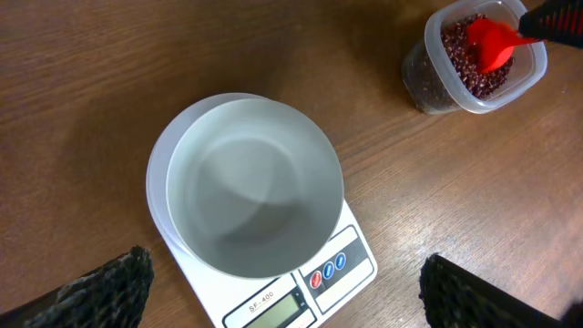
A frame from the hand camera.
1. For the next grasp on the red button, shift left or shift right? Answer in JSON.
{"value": "right"}
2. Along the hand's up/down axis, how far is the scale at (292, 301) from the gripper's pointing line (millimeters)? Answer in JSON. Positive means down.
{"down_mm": 147}
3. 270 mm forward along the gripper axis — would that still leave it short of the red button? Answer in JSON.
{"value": false}
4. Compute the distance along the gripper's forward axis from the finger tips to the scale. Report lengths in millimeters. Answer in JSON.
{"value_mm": 107}
